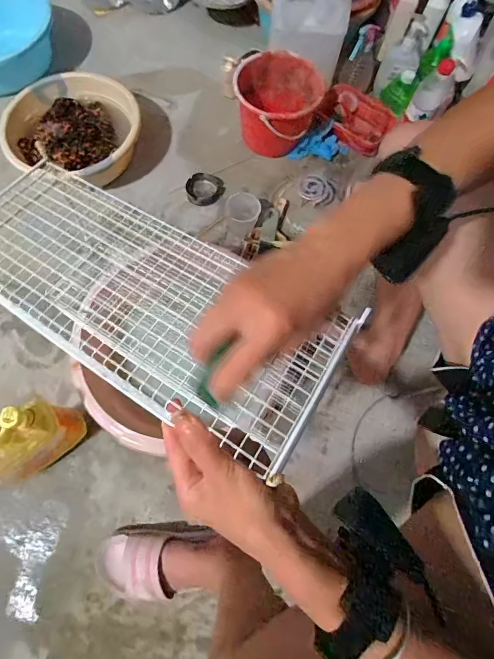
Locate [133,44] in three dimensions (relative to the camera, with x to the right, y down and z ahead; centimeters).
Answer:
(-35.6, -89.9, 111.3)

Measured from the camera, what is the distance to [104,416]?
0.598m

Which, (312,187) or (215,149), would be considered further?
(215,149)

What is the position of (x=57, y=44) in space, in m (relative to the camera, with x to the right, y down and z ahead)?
(-0.564, -0.851, 1.043)

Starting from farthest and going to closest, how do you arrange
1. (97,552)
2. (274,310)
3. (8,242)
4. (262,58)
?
1. (262,58)
2. (97,552)
3. (8,242)
4. (274,310)

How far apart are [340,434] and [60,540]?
1.791 feet

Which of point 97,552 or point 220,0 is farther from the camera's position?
point 220,0

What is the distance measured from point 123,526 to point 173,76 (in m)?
1.087

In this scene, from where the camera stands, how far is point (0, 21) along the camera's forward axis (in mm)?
941

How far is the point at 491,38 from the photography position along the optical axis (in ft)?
3.587

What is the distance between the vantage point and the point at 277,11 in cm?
84.4

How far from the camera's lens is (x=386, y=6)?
1.069 meters

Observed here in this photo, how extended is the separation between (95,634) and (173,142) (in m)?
1.041

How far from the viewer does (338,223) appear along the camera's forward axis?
0.901 feet

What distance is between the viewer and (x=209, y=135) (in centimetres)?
99.2

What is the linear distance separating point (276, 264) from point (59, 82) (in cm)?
97.0

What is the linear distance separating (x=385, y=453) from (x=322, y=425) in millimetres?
130

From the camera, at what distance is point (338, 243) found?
0.874ft

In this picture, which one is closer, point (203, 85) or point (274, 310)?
point (274, 310)

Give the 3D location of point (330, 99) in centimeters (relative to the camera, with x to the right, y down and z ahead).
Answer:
(22.4, -61.5, 97.5)

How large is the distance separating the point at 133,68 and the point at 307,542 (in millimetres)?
1376

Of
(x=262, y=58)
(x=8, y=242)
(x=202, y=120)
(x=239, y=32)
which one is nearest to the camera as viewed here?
(x=8, y=242)

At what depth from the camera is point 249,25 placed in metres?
1.061
